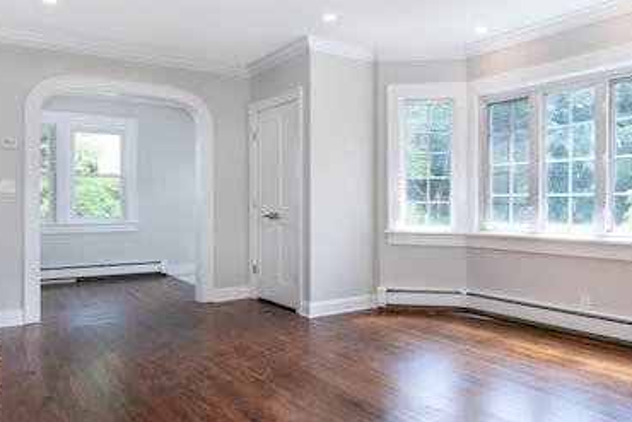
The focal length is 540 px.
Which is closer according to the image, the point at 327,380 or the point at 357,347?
the point at 327,380

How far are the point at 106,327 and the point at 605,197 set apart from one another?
14.2ft

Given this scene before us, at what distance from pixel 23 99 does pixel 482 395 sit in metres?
4.53

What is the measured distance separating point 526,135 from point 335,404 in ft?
10.2

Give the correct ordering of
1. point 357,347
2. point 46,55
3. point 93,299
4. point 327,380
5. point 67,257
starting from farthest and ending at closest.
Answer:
1. point 67,257
2. point 93,299
3. point 46,55
4. point 357,347
5. point 327,380

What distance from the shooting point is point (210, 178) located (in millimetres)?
5863

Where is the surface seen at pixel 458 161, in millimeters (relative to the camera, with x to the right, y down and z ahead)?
(1400, -484, 5163)

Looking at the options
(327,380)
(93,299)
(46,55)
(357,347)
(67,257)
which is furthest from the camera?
(67,257)

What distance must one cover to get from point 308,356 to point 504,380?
134cm

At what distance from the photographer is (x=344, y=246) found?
526 cm

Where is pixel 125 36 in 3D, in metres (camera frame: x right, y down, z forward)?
(-1.74, -1.60, 5.03)

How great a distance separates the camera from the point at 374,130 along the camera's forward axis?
544 centimetres

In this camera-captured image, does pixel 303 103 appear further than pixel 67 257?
No

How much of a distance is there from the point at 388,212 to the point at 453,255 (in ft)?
2.51

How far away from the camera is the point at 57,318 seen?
5116 mm

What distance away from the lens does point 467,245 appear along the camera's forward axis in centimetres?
517

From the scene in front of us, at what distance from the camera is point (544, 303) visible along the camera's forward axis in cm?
451

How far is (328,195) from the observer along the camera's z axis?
517 centimetres

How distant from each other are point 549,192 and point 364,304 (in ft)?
6.76

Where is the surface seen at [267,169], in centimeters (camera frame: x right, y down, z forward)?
(-51, -44, 580)

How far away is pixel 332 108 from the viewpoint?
17.0 ft

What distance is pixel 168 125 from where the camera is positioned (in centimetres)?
809

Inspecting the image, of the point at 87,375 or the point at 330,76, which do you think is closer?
the point at 87,375
